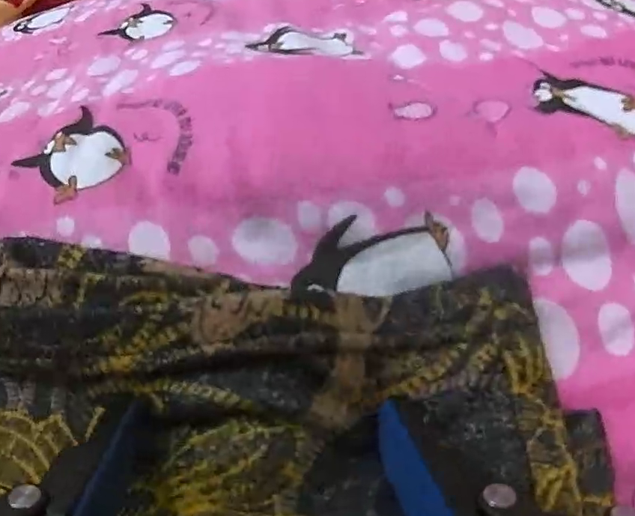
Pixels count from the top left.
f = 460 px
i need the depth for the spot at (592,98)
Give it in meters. 0.141 m
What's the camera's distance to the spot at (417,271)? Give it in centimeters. 12.3 cm
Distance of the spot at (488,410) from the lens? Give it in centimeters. 9.9 cm
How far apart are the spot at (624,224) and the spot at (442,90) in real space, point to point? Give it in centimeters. 7.7 cm
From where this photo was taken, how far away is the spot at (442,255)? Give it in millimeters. 124 mm
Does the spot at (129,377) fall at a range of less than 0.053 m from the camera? no
